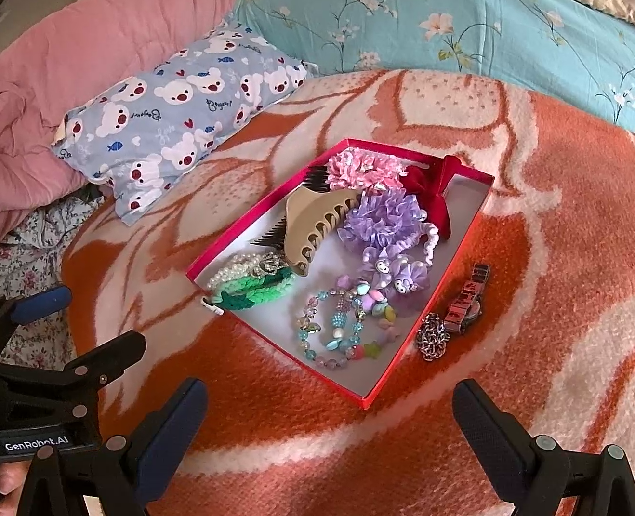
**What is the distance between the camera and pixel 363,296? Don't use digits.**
two hundred twenty-seven millimetres

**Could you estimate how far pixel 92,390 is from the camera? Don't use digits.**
ninety-three millimetres

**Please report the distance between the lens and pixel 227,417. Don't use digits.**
one hundred eighty-seven millimetres

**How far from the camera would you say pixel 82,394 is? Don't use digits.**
eighty-seven millimetres

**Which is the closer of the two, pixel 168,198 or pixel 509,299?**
pixel 509,299

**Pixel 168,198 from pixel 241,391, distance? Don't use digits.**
three hundred ninety-nine millimetres

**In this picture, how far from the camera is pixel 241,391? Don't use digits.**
two hundred four millimetres

